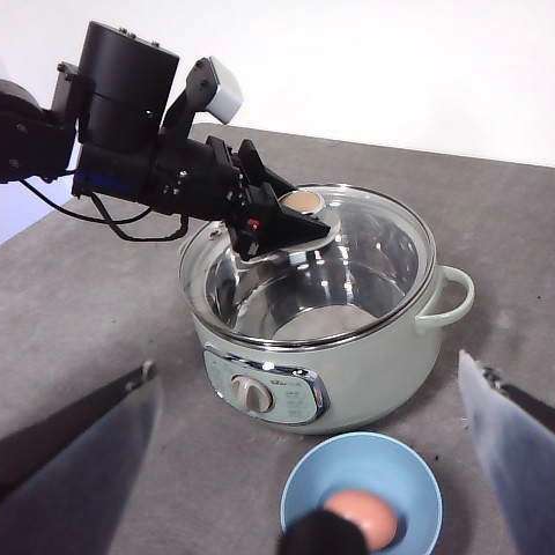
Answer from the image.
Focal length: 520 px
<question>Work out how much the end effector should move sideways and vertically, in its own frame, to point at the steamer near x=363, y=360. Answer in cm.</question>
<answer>Move 4.0 cm to the right and 14.0 cm down.</answer>
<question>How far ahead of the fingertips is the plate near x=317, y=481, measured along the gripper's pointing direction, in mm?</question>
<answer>Something like 224 mm.</answer>
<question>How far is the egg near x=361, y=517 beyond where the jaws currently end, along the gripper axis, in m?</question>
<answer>Estimated 0.187 m.</answer>
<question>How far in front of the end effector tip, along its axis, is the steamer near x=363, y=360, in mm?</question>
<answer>The steamer near x=363, y=360: 246 mm.</answer>
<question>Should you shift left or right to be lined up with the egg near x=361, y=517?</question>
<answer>Going by the photo, right.</answer>
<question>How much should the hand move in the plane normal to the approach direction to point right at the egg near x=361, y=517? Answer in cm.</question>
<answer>In the gripper's frame, pointing the fingers straight at the egg near x=361, y=517 calls for a shift of 3.6 cm to the right and 24.1 cm down.</answer>
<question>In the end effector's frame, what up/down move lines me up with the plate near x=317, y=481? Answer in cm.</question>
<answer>The gripper's vertical error to the plate near x=317, y=481, expressed in its own frame, is 24.1 cm down.</answer>
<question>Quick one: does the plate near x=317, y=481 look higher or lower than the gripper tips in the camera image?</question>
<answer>The plate near x=317, y=481 is lower in the camera image.</answer>
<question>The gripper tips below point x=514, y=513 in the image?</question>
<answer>No.</answer>
